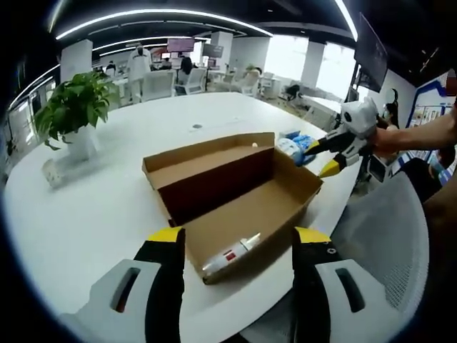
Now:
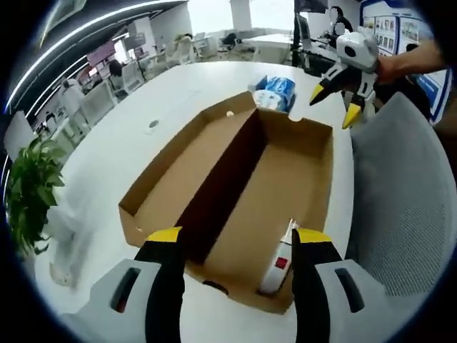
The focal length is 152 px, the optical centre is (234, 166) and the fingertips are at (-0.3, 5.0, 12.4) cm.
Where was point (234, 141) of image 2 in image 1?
[243, 160]
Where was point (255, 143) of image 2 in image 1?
[261, 173]
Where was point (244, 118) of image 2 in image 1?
[260, 149]
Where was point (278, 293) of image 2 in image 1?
[213, 274]
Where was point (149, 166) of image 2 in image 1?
[178, 149]
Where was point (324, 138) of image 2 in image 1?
[313, 188]
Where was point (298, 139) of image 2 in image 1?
[295, 183]
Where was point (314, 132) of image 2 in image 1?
[307, 181]
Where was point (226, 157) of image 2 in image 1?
[234, 166]
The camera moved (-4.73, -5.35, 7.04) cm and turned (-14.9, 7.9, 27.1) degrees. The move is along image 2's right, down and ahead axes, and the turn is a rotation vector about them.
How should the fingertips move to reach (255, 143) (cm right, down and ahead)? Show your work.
In image 1: (261, 173)
Lens distortion: small
With the camera's turn undone = (261, 173) rotated by (14.9, -7.9, -27.1) degrees = (232, 126)
Shift in x = 232 - 255 = -23 px
Pixels from centre = 232 - 234 = -2 px
Depth = (focal length * move right - pixels from centre * move ahead) / shift = (152 * (-4.73) - (-2) * 7.04) / (-23) = (-718.96 - (-14.08)) / (-23) = -704.88 / (-23) = 30.6 cm
Right of the camera ~ 4.2 cm
Down from the camera ~ -4.5 cm
Offset = (right, down, depth) - fingertips = (4.2, -4.5, 30.6) - (-0.3, 5.0, 12.4) = (4.5, -9.5, 18.2) cm
Between the fingers? no
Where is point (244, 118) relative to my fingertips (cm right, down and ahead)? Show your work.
In image 1: (260, 149)
Lens distortion: small
With the camera's turn undone = (260, 149) rotated by (14.9, -7.9, -27.1) degrees = (220, 103)
Shift in x = 220 - 244 = -24 px
Pixels from centre = 220 - 234 = -14 px
Depth = (focal length * move right - pixels from centre * move ahead) / shift = (152 * (-4.73) - (-14) * 7.04) / (-24) = (-718.96 - (-98.56)) / (-24) = -620.4 / (-24) = 25.8 cm
Right of the camera ~ 1.7 cm
Down from the camera ~ -8.3 cm
Offset = (right, down, depth) - fingertips = (1.7, -8.3, 25.8) - (-0.3, 5.0, 12.4) = (2.0, -13.3, 13.4) cm
Between the fingers? no
